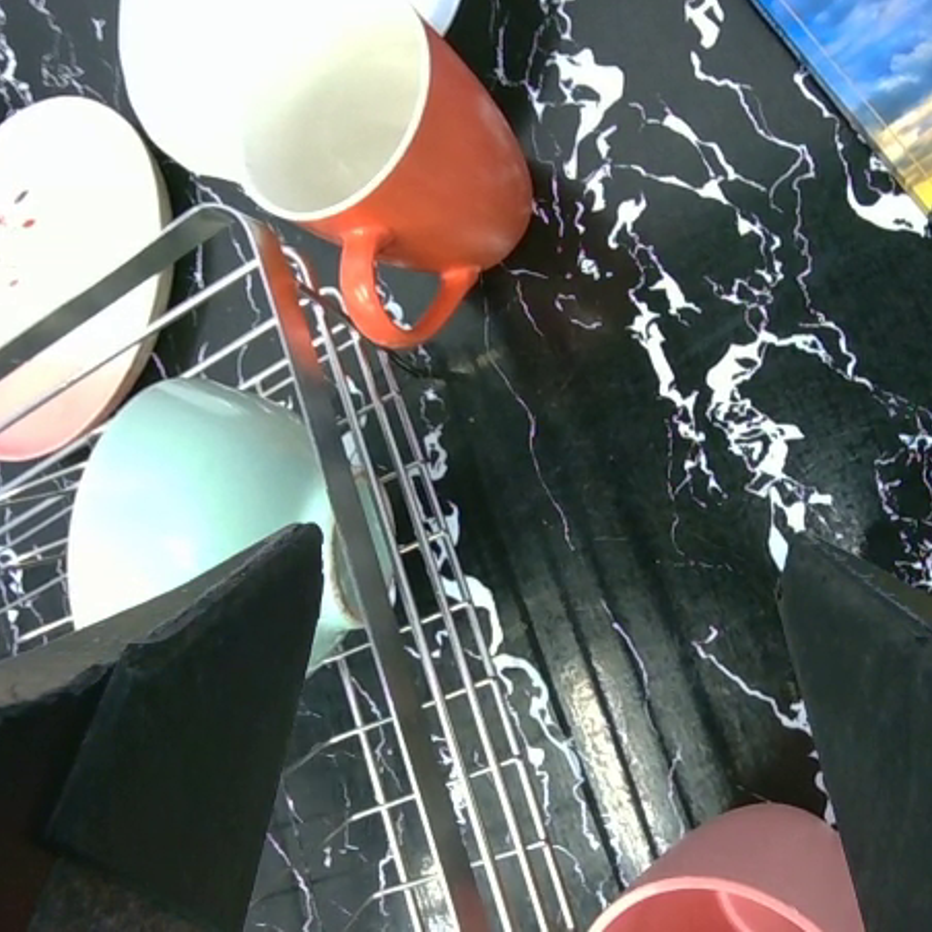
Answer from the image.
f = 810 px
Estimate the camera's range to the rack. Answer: 21.8 cm
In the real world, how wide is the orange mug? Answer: 10.3 cm
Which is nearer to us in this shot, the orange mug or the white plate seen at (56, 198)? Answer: the orange mug
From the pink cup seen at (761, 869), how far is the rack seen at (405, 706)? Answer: 10.0 cm
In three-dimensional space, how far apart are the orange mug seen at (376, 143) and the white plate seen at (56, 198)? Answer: 27.5 cm
